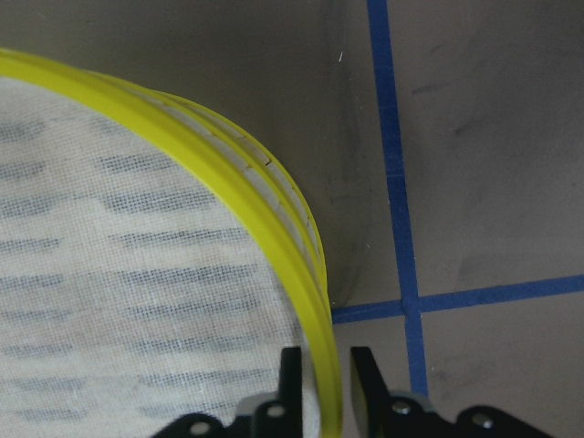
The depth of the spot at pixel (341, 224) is 9.4 inches.
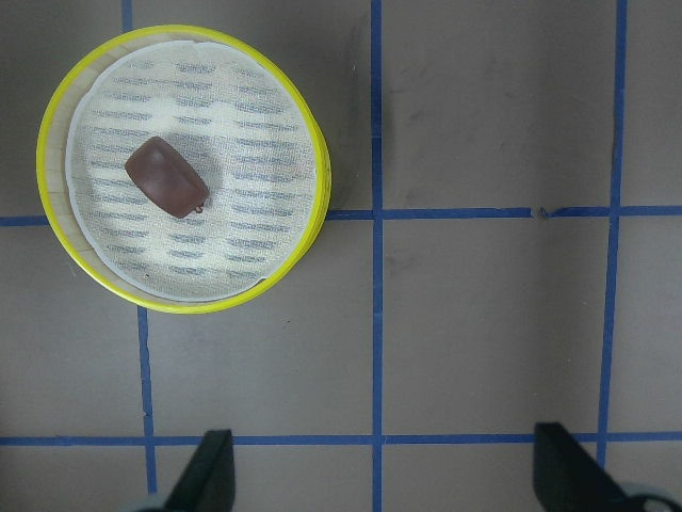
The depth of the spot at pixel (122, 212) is 16.2 inches.
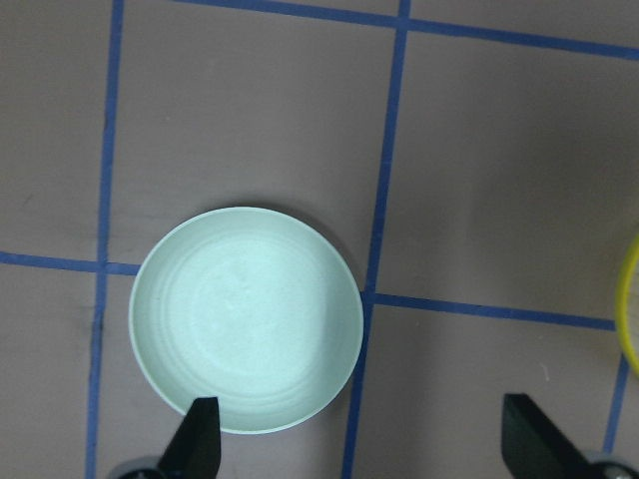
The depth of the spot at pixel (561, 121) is 15.9 inches.
